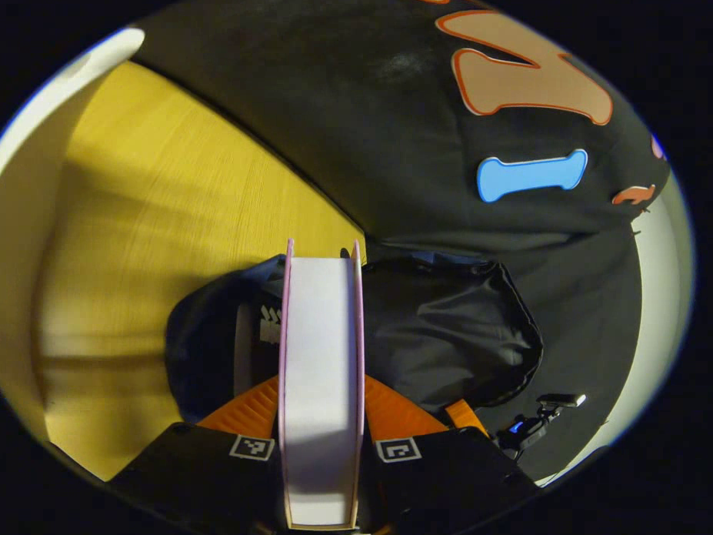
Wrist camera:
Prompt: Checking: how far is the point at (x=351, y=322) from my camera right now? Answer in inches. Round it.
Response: 4 in

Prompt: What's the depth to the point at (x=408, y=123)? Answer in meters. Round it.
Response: 0.27 m

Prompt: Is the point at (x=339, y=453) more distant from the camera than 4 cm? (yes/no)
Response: Yes

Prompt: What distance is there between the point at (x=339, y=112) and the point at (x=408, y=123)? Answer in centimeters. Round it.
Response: 9 cm

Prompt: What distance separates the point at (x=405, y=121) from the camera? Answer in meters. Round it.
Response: 0.27 m

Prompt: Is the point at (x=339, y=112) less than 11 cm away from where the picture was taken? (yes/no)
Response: No

